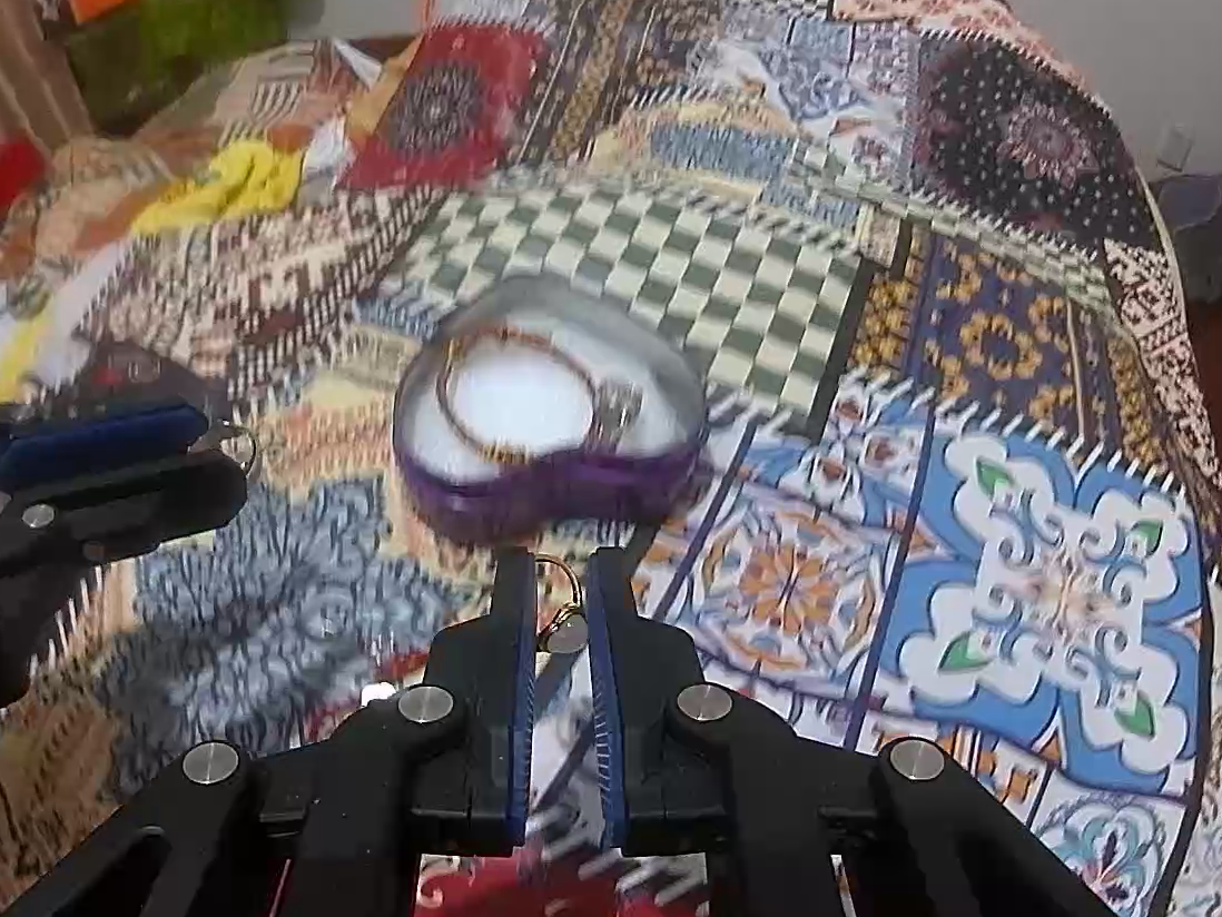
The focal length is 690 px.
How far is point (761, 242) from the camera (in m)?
0.299
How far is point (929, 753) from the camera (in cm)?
6.4
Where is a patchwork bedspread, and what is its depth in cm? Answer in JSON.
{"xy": [956, 521], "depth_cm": 20.7}
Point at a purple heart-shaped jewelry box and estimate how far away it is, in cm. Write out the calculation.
Location: (579, 481)
Opposite edges: (393, 426), (702, 379)
Size in pixels = √((702 − 393)² + (426 − 379)²) = 313 px
True size ≈ 10.1 cm
Distance from the camera = focal length × true size / size in pixels = 690 × 10.1 / 313 = 22.3 cm
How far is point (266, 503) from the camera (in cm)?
23.7
